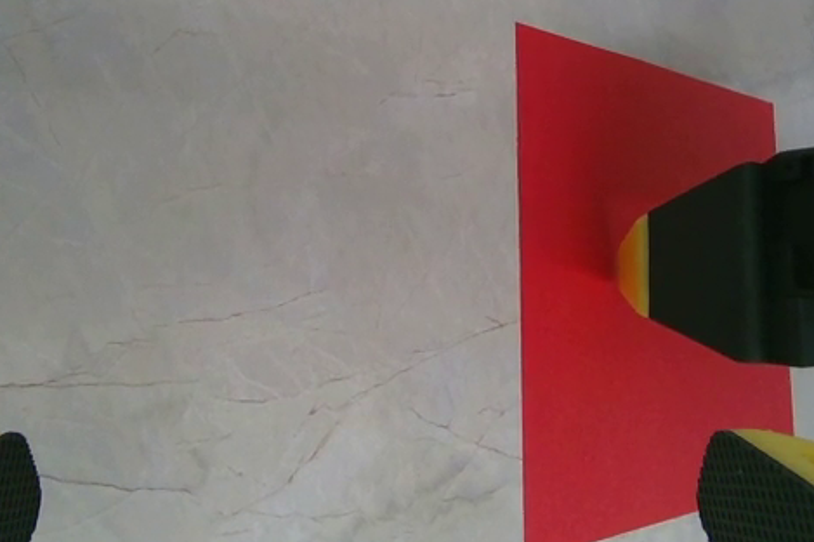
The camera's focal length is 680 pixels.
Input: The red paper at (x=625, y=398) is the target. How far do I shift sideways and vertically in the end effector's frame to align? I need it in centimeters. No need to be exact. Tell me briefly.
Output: Move 10 centimeters right and 11 centimeters down.
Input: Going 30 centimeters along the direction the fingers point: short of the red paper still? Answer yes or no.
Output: no
